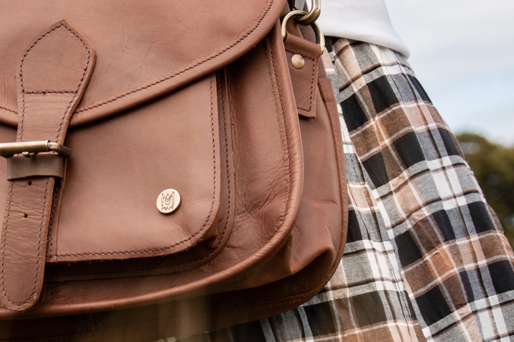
Say how far the spot at pixel (120, 204) is from the leather buckle strap near (46, 159). (in cm) Answer in a sentence.
Answer:
Going straight from the spot at pixel (120, 204) to the leather buckle strap near (46, 159) covers 5.3 cm.
Where along the depth axis is the leather buckle strap near (46, 159), counting from the camera? (in cm) Answer in a sentence.
Answer:
Seen from the camera, the leather buckle strap near (46, 159) lies at a depth of 76.4 cm.
what depth is the spot at pixel (175, 165) at
(in cm) Answer in a sentence.
Answer:
Looking through the camera, the spot at pixel (175, 165) is about 75.4 cm away.
What's the camera's distance to the brass buckle near (32, 149)? (in cm) Answer in a sentence.
Answer:
The range from the camera to the brass buckle near (32, 149) is 75.9 cm.
Camera-to-spot at pixel (120, 204) range? (in cm) Use a full sentence.
Answer:
The camera's distance to the spot at pixel (120, 204) comes out to 75.3 cm.
I want to know how far the spot at pixel (314, 317) is from the brass buckle near (32, 149). (in cm) Answer in a sentence.
Answer:
The vector from the spot at pixel (314, 317) to the brass buckle near (32, 149) has a length of 20.3 cm.
Estimate the distance from the camera to the spot at pixel (147, 223). (in cm) Use a full sentence.
Answer:
The camera's distance to the spot at pixel (147, 223) comes out to 74.1 cm.
